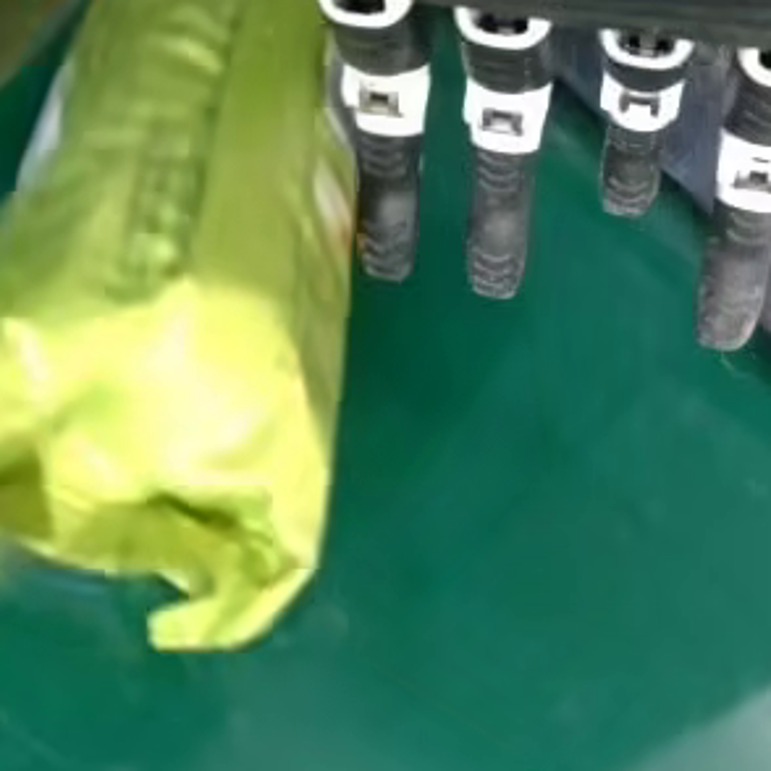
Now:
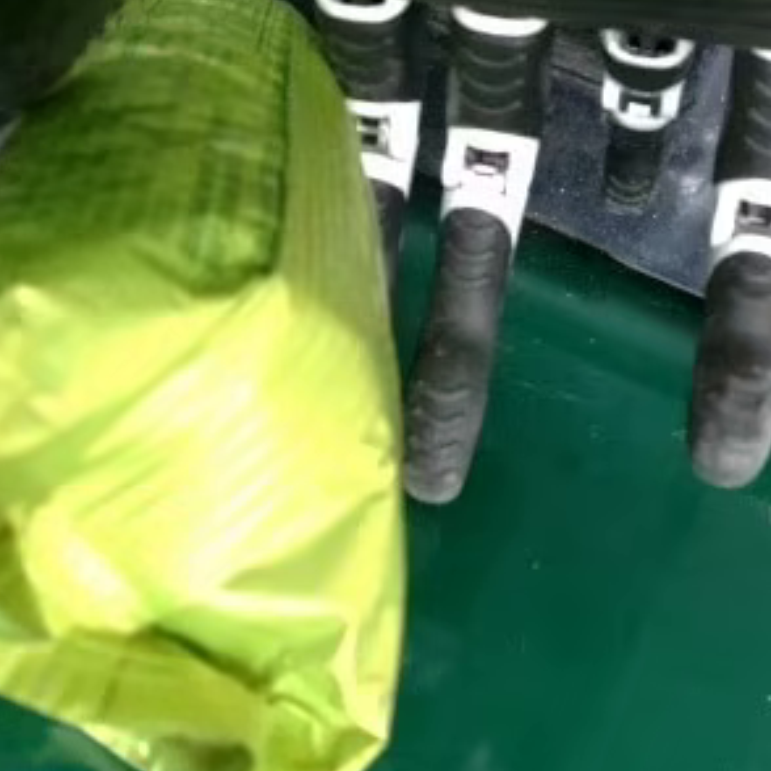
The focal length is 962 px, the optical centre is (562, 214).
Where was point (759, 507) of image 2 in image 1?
[685, 397]
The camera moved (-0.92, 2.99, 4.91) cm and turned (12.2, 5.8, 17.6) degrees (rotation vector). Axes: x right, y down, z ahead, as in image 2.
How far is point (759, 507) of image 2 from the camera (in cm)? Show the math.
In image 1: (685, 397)
Lens distortion: too large to triangulate
Depth ≈ 16.6 cm
